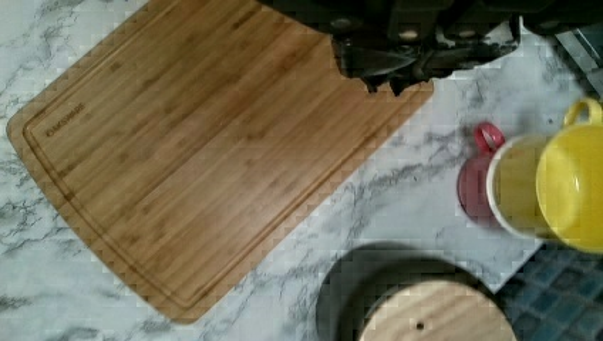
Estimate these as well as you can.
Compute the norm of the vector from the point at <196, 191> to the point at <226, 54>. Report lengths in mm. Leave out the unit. 158
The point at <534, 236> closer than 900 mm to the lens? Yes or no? Yes.
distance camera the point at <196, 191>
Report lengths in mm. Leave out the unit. 487
